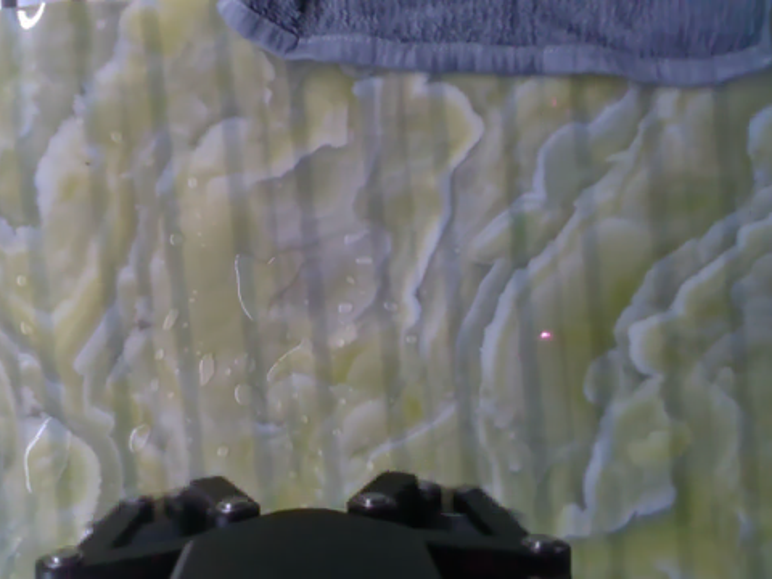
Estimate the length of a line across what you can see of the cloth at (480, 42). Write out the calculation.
True span ≈ 29.0 cm
Edge pixels: (254, 42), (771, 42)
Apparent span = 771 - 254 = 517 px
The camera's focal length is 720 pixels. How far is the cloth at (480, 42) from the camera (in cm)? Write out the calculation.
Distance from the camera = focal length * true span / apparent span = 720 * 29.0 / 517 = 40.4 cm
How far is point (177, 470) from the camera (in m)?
0.430
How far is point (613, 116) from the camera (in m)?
0.418
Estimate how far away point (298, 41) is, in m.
0.412
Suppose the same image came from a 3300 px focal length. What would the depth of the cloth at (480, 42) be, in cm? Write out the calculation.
Distance from the camera = focal length * true span / apparent span = 3300 * 29.0 / 517 = 185.1 cm
